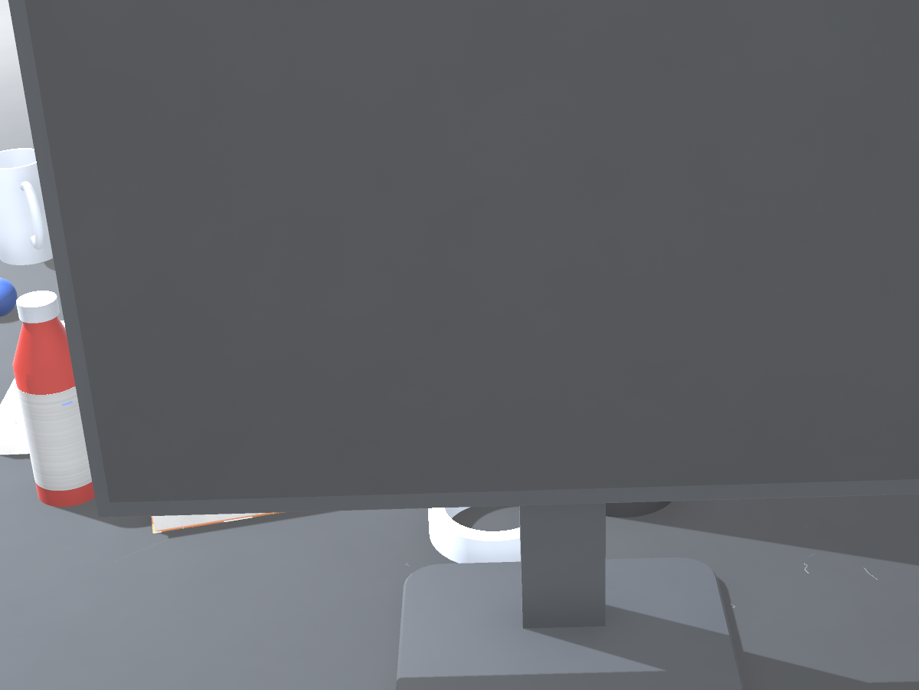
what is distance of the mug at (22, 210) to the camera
160.2cm.
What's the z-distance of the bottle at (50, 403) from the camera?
114.8cm.
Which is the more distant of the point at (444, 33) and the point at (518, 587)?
The point at (518, 587).
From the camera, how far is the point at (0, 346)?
145.1cm.
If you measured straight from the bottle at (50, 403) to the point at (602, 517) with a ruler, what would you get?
44.4cm.
